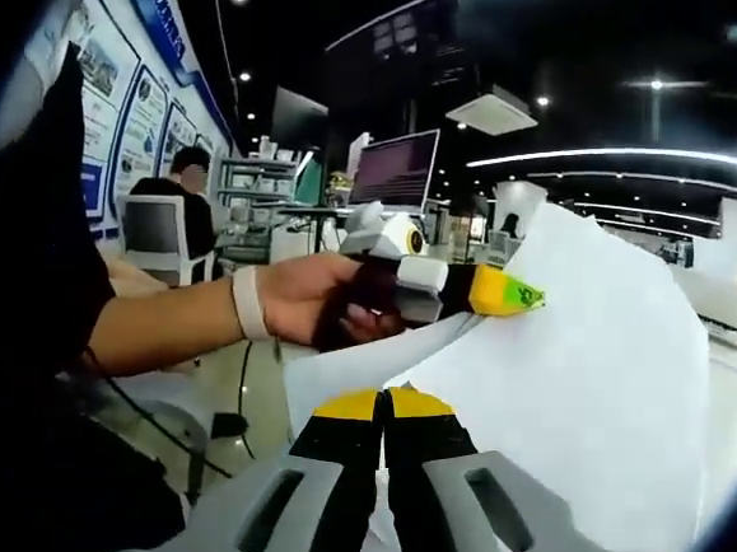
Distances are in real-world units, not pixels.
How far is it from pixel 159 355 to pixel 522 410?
0.302 metres

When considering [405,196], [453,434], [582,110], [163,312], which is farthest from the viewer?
[582,110]

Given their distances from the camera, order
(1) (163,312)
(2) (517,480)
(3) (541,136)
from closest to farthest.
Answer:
(2) (517,480), (1) (163,312), (3) (541,136)

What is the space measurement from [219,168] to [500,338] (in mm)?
5145

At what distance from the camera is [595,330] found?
12.6 cm

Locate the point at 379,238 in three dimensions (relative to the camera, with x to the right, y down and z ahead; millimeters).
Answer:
(10, -31, 224)

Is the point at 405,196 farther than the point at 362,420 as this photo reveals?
Yes

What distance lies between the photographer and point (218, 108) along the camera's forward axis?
3.117 meters

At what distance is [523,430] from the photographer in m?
0.115

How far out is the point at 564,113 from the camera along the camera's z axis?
2372 mm

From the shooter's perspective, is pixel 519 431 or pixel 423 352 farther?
pixel 423 352

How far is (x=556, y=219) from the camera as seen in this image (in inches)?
7.56

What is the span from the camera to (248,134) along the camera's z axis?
15.984 ft

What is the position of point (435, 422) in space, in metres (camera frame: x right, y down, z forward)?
(0.022, 0.050, 0.079)

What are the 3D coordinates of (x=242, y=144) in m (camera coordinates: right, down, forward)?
(-2.852, -2.904, 4.998)

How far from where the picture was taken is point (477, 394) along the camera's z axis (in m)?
0.131

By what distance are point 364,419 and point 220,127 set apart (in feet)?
16.689

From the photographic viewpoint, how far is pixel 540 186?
16.736 ft

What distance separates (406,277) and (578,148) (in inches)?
189.57

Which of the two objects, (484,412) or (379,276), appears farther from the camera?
(379,276)

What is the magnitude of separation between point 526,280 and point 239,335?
240 mm

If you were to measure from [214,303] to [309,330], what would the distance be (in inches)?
3.56

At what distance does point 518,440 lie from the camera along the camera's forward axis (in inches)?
4.41
